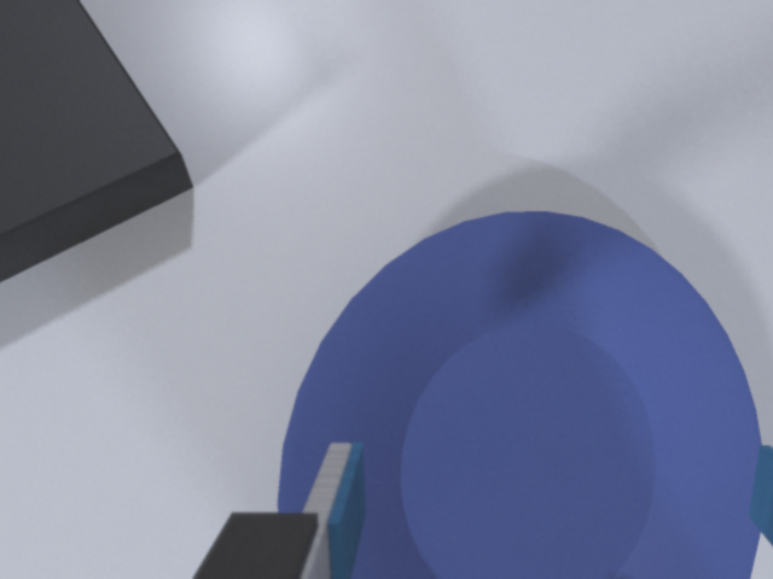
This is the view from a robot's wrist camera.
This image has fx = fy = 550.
Q1. Is the plate at (x=534, y=411) within 0.03 meters of the gripper's line of approach? Return JSON.
A1. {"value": true}

Q2. How far forward, along the gripper's axis, is the plate at (x=534, y=411) from the tips of the jaws? Measure in m. Return JSON.
A2. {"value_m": 0.061}

Q3. How far should you strafe to line up with the spot at pixel (x=718, y=66)? Measure in m. Return JSON. Count right as positive.
A3. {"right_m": 0.095}

Q4. How much more forward travel do the fingers need to be level with the spot at pixel (x=718, y=66)? Measure in m. Return JSON.
A4. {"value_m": 0.151}

Q5. Which way should I jog the tool to line it up with the spot at pixel (x=248, y=138), left or right? Return JSON.
A5. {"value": "left"}

Q6. How far does the spot at pixel (x=248, y=138) lie from the point of view of this shot? Measure in m. Return JSON.
A6. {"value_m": 0.175}

